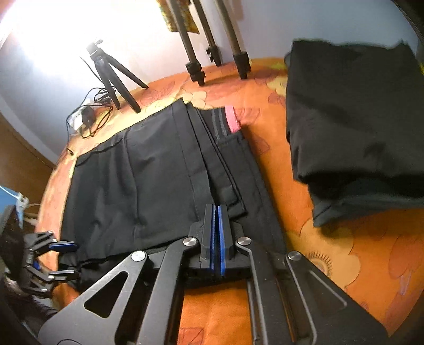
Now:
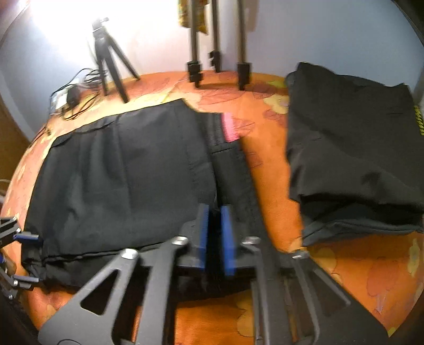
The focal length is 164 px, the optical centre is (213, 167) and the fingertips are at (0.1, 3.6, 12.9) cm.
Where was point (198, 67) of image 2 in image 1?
[198, 66]
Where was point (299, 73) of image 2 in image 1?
[294, 53]
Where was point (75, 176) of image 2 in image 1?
[98, 190]
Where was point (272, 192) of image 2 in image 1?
[282, 174]
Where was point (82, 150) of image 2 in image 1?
[101, 166]
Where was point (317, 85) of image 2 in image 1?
[313, 61]
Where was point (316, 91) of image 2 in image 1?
[313, 67]
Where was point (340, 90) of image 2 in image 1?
[338, 61]
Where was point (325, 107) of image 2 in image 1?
[323, 82]
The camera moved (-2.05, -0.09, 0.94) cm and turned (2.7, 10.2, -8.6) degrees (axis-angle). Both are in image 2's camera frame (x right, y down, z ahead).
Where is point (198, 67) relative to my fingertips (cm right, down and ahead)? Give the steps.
Same point in image 1: (198, 66)
Lens distortion: too large to triangulate
Estimated depth ≈ 23.7 cm
Right of the camera ≈ -2.5 cm
Down from the camera ≈ -16.8 cm
Offset = (right, down, depth) − fingertips = (-2.5, -16.8, 23.7) − (0.1, 3.6, 12.9) = (-2.6, -20.4, 10.8) cm
Between the fingers? no
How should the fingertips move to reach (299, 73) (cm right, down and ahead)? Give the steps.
Same point in image 1: (294, 53)
Lens distortion: too large to triangulate
Estimated depth ≈ 19.1 cm
Right of the camera ≈ 13.0 cm
Down from the camera ≈ -14.1 cm
Offset = (right, down, depth) − fingertips = (13.0, -14.1, 19.1) − (0.1, 3.6, 12.9) = (12.9, -17.7, 6.2) cm
Between the fingers? no
